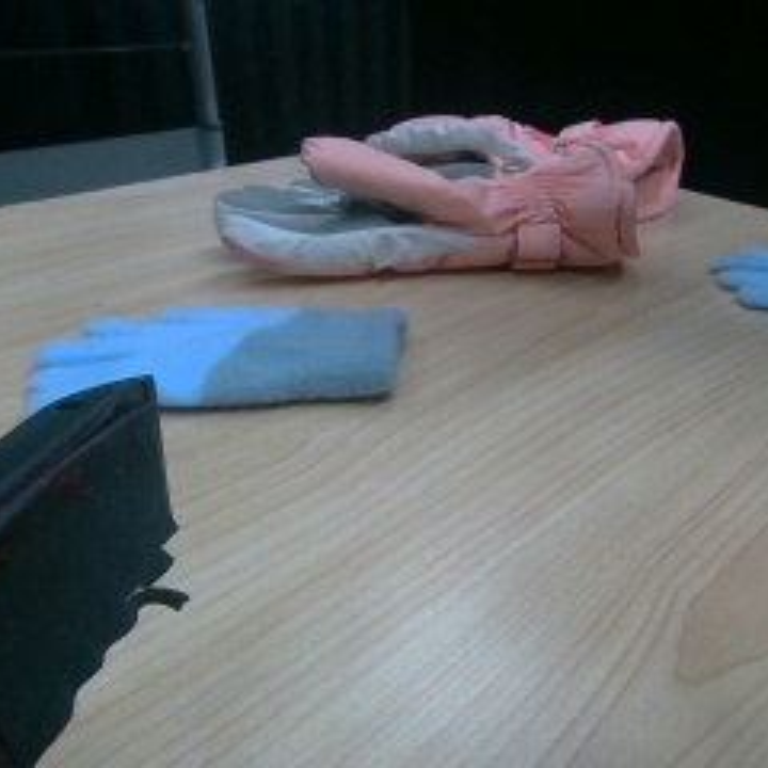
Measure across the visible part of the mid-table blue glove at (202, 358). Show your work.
True span ≈ 13.4 cm
Edge pixels: (35, 361), (397, 355)
Apparent span = √((397 - 35)² + (361 - 355)²) = 362 px
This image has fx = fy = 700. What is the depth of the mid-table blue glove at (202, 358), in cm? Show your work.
Depth = focal length · true span / apparent span = 700 · 13.4 / 362 = 25.9 cm
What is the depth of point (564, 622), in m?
0.164
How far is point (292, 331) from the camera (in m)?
0.268
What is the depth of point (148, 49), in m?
1.052
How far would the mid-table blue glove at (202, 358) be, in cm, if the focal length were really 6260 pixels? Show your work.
Depth = focal length · true span / apparent span = 6260 · 13.4 / 362 = 231.7 cm
